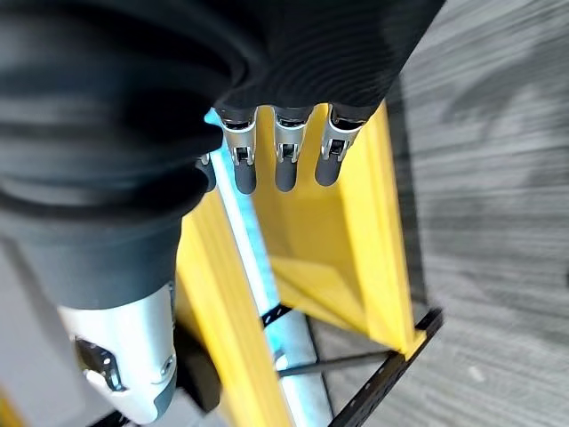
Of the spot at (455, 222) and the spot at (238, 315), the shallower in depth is the spot at (238, 315).
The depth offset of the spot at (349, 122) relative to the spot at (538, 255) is -0.393 meters.
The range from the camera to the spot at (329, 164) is 0.158 meters.
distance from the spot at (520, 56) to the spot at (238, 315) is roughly 0.578 meters
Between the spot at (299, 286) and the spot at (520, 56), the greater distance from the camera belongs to the spot at (299, 286).
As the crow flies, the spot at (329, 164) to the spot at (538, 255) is 0.583 meters.
